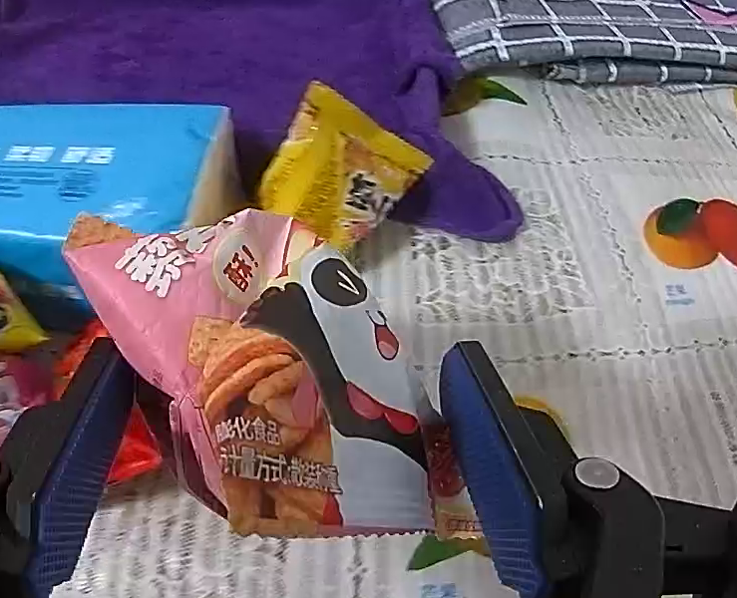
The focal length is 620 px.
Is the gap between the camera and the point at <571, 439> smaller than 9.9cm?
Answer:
no
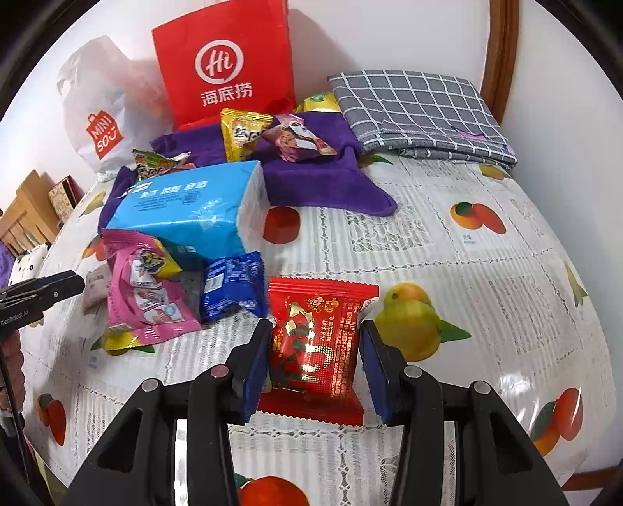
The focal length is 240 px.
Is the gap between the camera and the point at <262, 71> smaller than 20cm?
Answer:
no
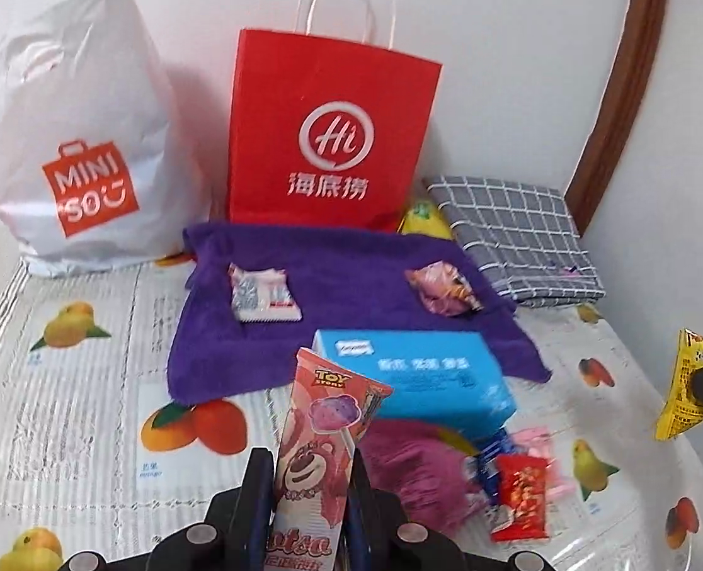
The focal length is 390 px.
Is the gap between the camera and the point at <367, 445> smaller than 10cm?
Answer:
no
